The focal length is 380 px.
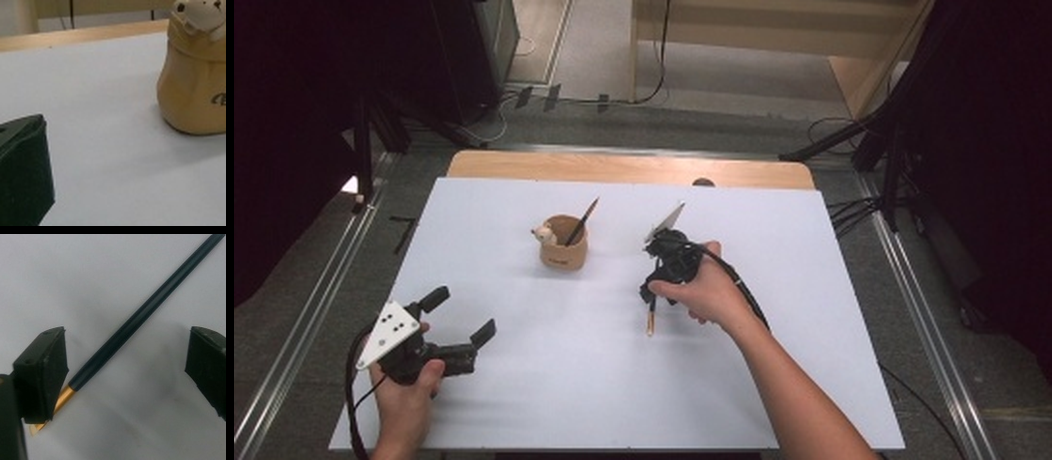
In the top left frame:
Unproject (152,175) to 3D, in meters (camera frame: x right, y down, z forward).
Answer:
(0.025, 0.039, 0.233)

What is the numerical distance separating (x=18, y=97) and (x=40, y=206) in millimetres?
243

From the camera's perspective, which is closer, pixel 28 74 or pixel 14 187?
pixel 14 187

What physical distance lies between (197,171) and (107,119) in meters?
0.086

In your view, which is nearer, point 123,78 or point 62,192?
point 62,192

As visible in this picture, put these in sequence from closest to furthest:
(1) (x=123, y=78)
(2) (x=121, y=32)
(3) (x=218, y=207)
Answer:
(3) (x=218, y=207)
(1) (x=123, y=78)
(2) (x=121, y=32)

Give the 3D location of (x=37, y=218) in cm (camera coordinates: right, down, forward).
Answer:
(-1.7, 2.4, 9.0)

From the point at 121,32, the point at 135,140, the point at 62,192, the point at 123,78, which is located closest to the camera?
the point at 62,192

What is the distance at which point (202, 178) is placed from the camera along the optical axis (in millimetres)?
227

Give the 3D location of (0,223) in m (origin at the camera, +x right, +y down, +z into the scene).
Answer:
(-0.021, 0.021, 0.076)

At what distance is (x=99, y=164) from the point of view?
0.805ft

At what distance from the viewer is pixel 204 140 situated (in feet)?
0.856

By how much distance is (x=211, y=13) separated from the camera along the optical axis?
0.213 meters

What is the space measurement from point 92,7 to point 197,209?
1.544 meters

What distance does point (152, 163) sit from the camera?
243 mm

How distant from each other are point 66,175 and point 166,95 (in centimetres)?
8.6

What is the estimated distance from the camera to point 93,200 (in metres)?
0.218

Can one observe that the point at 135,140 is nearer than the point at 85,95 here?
Yes

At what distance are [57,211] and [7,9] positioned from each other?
288.0cm

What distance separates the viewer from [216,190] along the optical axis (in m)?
0.217

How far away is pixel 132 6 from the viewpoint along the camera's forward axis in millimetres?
1707

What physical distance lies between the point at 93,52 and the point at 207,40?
0.189 metres

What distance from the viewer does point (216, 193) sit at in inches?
8.48
